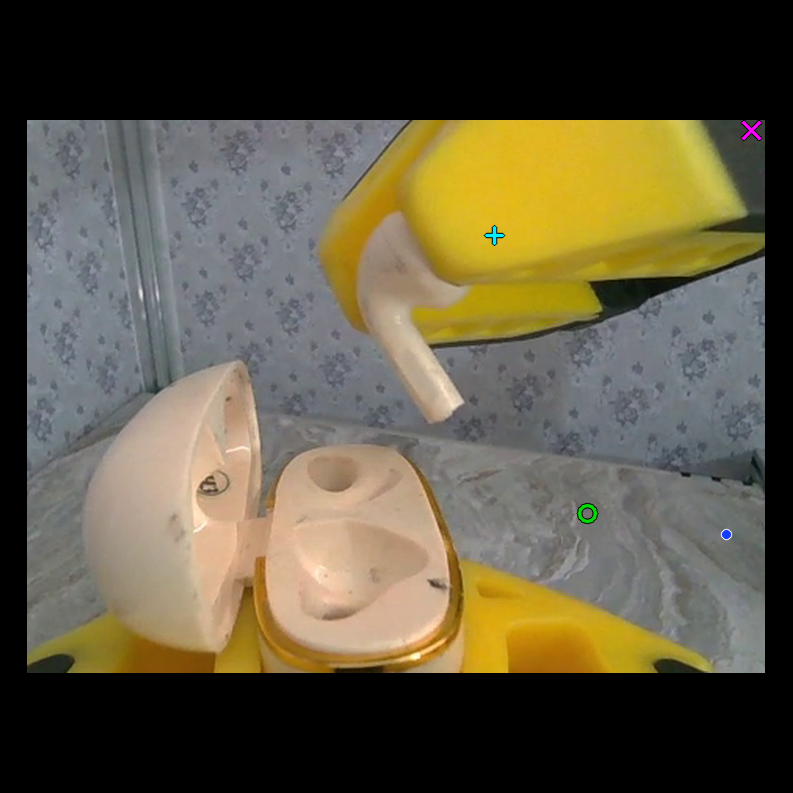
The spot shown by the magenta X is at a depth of 3 inches.
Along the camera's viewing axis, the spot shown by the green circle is 23 inches out.
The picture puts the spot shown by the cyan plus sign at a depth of 3 inches.
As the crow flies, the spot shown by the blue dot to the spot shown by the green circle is 5 inches.
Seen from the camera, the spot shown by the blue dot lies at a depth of 23 inches.
